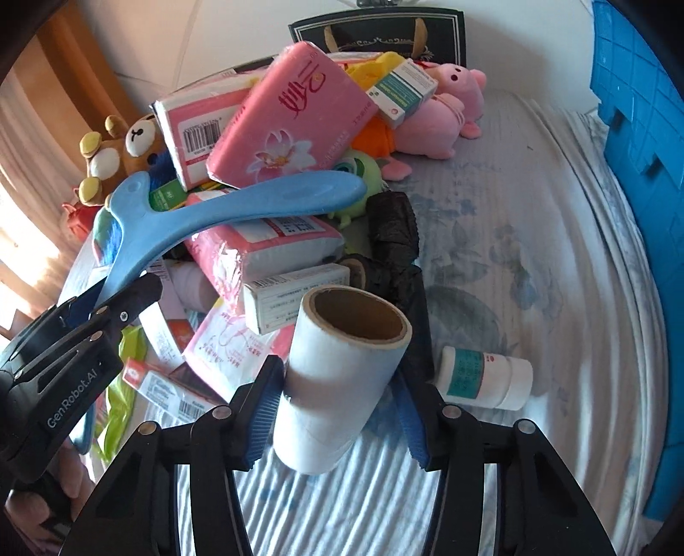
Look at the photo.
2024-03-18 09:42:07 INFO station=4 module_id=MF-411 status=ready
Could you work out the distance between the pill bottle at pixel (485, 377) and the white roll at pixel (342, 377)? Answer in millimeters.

Around 102 mm

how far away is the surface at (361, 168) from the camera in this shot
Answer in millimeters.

Around 224 mm

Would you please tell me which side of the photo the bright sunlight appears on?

The left side

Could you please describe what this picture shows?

A black gripper holds a white roll with a cardboard core in front of a pile of pink packs, small boxes and plush toys on a pale, wrinkled cloth, while another gripper at the left holds a blue object.

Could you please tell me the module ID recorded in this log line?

MF-411

